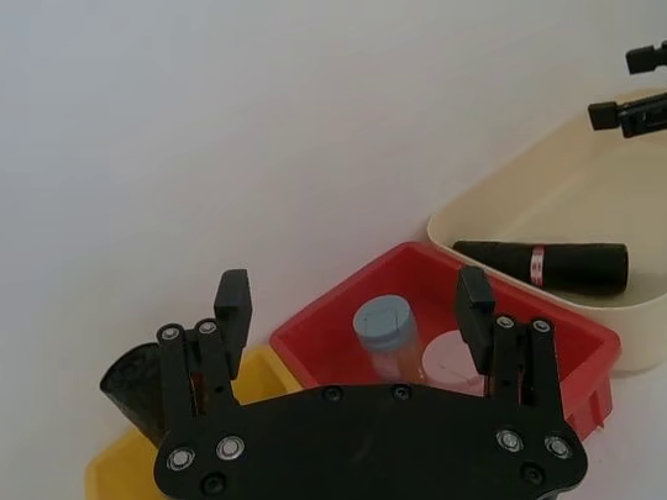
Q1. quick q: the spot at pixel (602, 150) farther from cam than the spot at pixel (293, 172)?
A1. yes

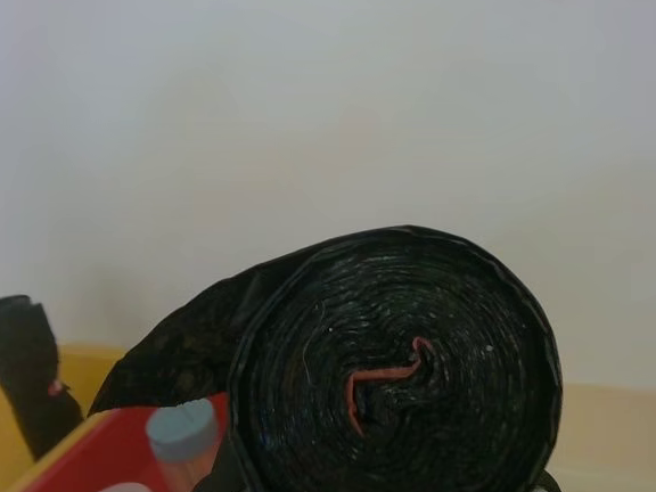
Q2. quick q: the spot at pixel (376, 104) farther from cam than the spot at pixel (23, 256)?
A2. no

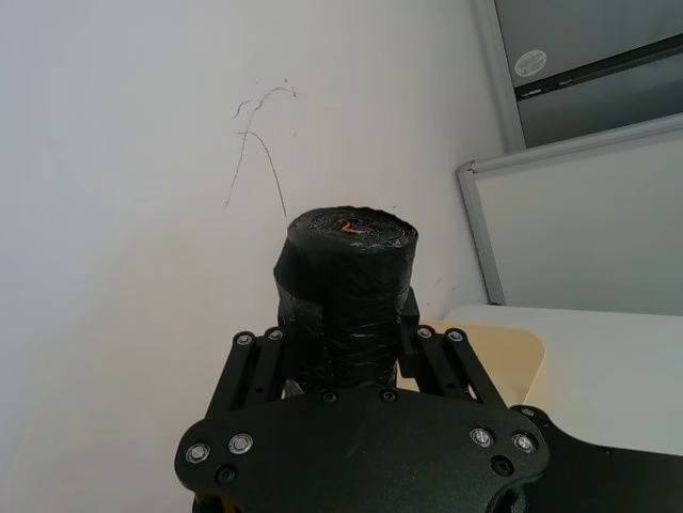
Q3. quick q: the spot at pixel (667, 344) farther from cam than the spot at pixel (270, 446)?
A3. yes

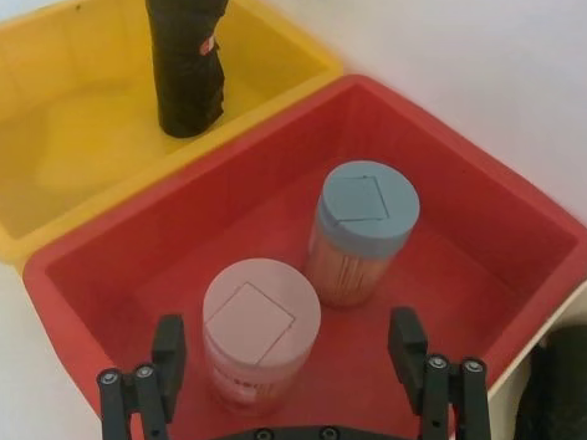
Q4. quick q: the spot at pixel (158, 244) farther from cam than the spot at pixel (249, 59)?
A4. no

